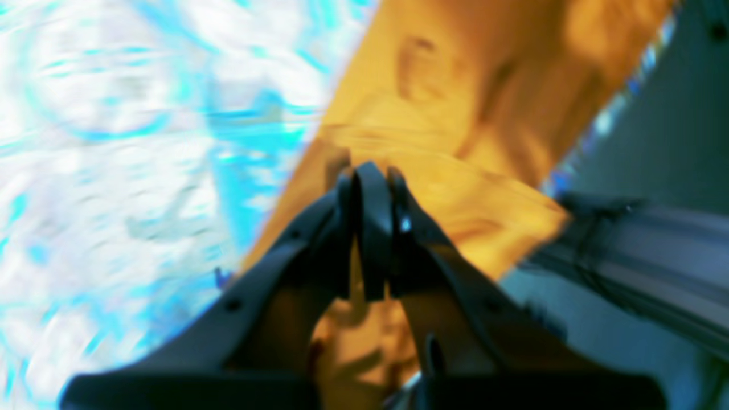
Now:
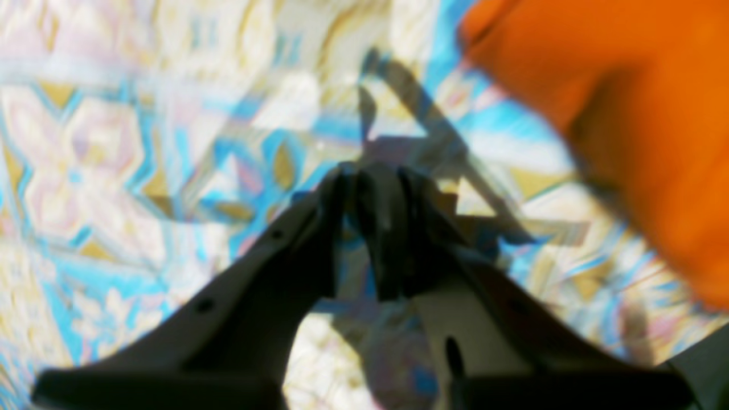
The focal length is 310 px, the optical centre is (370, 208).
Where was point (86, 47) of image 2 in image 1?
[125, 247]
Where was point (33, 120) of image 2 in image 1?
[90, 288]
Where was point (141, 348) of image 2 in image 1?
on the gripper
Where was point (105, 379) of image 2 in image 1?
on the gripper
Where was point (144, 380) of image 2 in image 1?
on the gripper
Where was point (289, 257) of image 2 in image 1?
on the gripper
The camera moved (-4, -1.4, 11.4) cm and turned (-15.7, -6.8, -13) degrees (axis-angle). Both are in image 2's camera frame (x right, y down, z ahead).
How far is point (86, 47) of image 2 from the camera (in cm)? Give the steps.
In image 1: (125, 247)
Lens distortion: small
Without the rotation = (125, 247) rotated by (15.7, 6.8, 13) degrees = (181, 113)
Disparity in x = 181 - 86 = 95 px
Pixels from centre = 181 - 370 = -189 px
Depth = (focal length * move right - pixels from centre * move ahead) / disparity = (310 * (-4) - (-189) * 11.4) / 95 = (-1240 - (-2154.6)) / 95 = 914.6 / 95 = 9.6 cm
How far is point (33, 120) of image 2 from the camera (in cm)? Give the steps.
In image 1: (90, 288)
Lens distortion: too large to triangulate
Depth: about 10.5 cm
